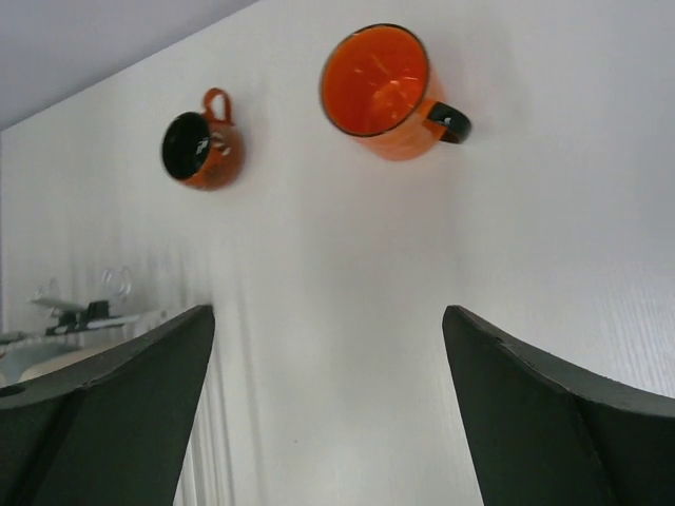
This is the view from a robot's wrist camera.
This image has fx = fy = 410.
the orange cup @ (x=379, y=89) distance (gripper tips) ... 29 cm.
